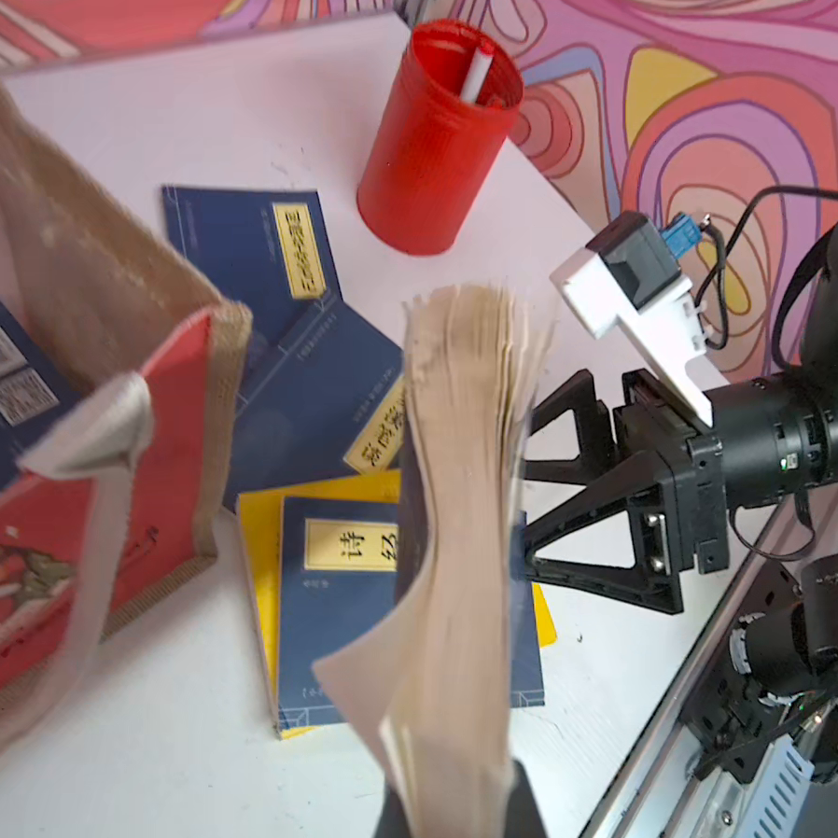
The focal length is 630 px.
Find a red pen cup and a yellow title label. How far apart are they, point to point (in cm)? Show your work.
Red pen cup: at (439, 137), depth ≈ 51.0 cm
Yellow title label: at (302, 261), depth ≈ 54.0 cm
Difference across the image ≈ 14.6 cm
Depth difference = 54.0 − 51.0 = 3.0 cm
Distance = √(difference across the image² + depth difference²) = √(14.6² + 3.0²) = 14.9 cm
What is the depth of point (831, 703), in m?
0.55
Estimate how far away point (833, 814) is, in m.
0.51
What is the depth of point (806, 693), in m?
0.53
